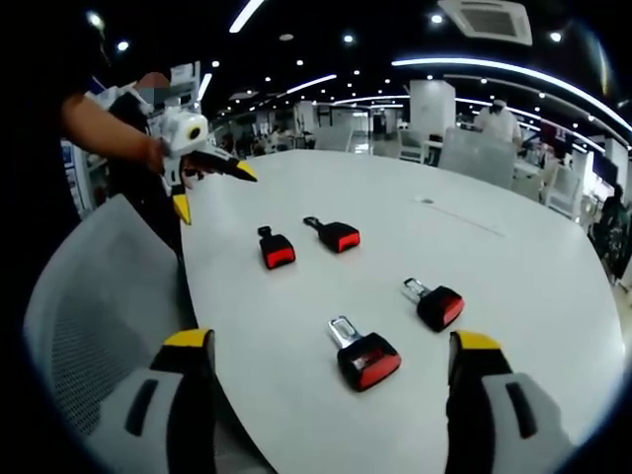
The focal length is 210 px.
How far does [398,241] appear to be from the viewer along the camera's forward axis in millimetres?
378

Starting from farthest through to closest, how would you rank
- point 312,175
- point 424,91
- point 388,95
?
point 388,95 → point 424,91 → point 312,175

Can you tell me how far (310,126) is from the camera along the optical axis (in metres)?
5.71

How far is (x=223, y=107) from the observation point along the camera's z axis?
493.9cm

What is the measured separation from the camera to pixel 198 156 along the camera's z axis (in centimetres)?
29.8

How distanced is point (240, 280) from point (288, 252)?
0.297 feet

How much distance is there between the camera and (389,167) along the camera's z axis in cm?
96.3

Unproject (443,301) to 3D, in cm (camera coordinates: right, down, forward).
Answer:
(14.1, 6.9, 20.7)

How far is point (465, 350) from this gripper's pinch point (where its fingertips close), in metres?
0.08

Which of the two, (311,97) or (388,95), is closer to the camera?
(388,95)

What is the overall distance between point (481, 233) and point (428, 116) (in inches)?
197.37

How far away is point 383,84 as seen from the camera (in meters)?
4.58

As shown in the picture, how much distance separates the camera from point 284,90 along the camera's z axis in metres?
5.07

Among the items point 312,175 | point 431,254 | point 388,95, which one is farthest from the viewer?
point 388,95

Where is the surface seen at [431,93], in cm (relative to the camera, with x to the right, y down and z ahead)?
(256.7, -353.6, 352.4)

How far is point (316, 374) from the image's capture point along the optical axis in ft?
0.58

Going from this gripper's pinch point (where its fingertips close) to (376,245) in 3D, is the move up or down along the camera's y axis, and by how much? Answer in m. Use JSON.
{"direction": "up", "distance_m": 0.056}

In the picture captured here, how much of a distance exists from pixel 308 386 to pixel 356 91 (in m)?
6.98

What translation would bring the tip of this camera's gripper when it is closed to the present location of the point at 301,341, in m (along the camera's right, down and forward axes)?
(-0.028, 0.049, 0.088)

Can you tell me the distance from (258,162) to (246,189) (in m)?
0.70

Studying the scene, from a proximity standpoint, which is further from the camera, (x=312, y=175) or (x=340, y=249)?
(x=312, y=175)

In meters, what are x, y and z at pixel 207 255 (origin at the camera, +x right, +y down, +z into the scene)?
(-0.230, 0.026, 0.373)

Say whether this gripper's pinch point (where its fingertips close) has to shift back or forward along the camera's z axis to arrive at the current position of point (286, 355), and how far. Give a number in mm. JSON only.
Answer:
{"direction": "forward", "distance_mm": 71}

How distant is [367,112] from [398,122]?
98.4cm

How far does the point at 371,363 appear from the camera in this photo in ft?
0.52

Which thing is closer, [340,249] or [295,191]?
[340,249]

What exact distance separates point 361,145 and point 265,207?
212.13 inches
